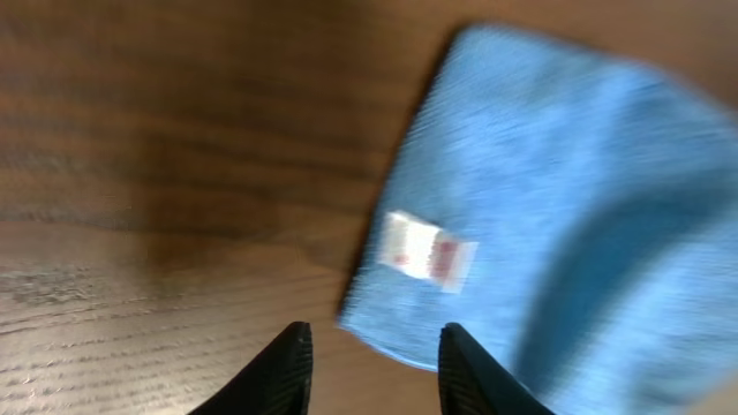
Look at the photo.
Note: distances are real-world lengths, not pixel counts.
the point at (612, 113) to the point at (375, 91) dist: 0.111 meters
the point at (75, 53) to the point at (533, 47) dist: 0.166 meters
the point at (353, 142) to the point at (93, 371) dist: 0.110 meters
the point at (75, 53) depth value: 0.102 meters
the point at (353, 142) range from camera: 0.141 meters
measured depth of the point at (375, 91): 0.143 meters
range to the point at (612, 113): 0.168 meters
